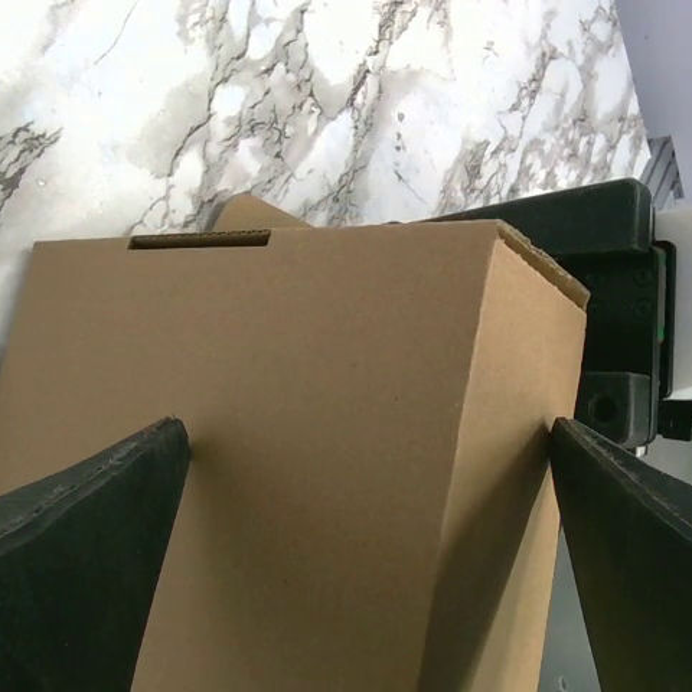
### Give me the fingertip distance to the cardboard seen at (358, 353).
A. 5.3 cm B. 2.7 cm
B. 2.7 cm

